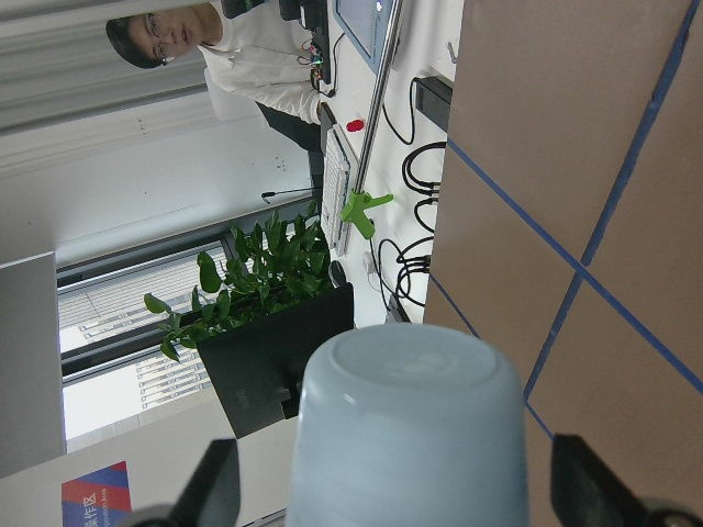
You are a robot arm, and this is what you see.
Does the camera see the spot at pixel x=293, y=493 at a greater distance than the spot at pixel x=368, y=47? No
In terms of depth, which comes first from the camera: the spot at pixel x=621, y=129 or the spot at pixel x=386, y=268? spot at pixel x=621, y=129
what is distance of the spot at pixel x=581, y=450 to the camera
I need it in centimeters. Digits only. 13.2
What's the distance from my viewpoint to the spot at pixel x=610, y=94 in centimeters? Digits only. 38.2
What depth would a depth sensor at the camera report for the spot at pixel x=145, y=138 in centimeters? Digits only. 341.8
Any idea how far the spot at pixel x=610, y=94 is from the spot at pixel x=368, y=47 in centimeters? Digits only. 55.6
